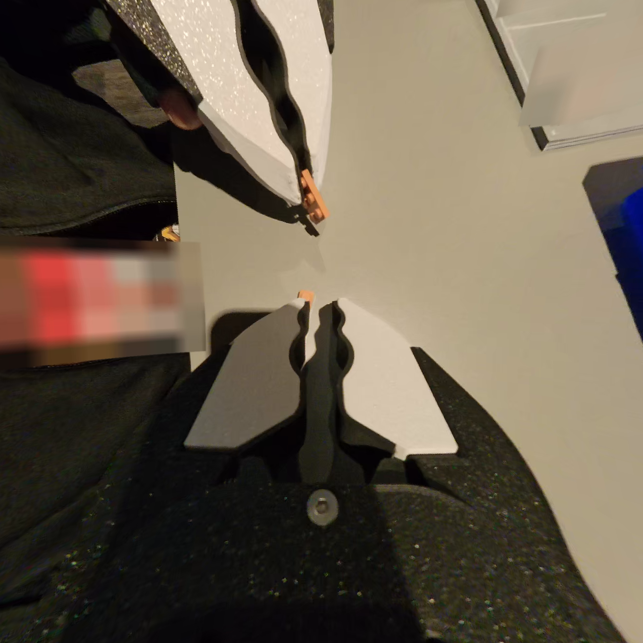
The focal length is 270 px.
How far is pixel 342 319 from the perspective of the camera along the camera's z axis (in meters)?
0.11

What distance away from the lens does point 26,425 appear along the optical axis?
0.463 feet

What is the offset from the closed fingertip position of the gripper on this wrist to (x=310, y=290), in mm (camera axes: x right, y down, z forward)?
(-6, -9, 15)

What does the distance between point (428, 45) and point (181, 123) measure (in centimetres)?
19.1

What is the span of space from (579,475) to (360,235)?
0.18m

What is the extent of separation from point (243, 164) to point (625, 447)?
25.3cm

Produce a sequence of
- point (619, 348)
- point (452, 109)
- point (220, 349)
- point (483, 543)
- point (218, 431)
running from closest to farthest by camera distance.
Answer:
point (483, 543) < point (218, 431) < point (220, 349) < point (619, 348) < point (452, 109)

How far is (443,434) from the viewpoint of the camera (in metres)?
0.07

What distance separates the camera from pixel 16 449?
0.455 ft

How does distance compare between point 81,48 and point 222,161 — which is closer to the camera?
point 222,161

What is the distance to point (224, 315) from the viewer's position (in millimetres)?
153

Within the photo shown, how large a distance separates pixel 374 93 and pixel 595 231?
0.17 meters

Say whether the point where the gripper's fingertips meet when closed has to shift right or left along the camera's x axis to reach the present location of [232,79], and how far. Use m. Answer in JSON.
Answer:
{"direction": "left", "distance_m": 0.034}

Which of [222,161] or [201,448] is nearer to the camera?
[201,448]

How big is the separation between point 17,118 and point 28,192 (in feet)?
0.19

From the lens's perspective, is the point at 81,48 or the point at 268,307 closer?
the point at 268,307

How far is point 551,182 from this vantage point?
179mm

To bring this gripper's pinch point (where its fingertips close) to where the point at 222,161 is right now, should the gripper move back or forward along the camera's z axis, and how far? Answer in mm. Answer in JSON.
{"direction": "forward", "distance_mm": 26}

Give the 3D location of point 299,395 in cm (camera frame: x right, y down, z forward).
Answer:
(-0.6, 2.1, 7.6)

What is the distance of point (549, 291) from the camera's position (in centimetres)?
16.6

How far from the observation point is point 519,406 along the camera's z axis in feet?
0.50

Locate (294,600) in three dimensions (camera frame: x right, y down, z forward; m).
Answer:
(-0.004, 0.041, 0.040)

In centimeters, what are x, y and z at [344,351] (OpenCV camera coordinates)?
(0.8, 1.1, 10.1)

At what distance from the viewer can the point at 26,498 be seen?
14.3 centimetres

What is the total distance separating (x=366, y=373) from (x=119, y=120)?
0.975 ft

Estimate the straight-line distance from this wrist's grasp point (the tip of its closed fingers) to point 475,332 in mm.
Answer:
93

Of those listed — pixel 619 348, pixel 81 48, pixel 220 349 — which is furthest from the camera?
pixel 81 48
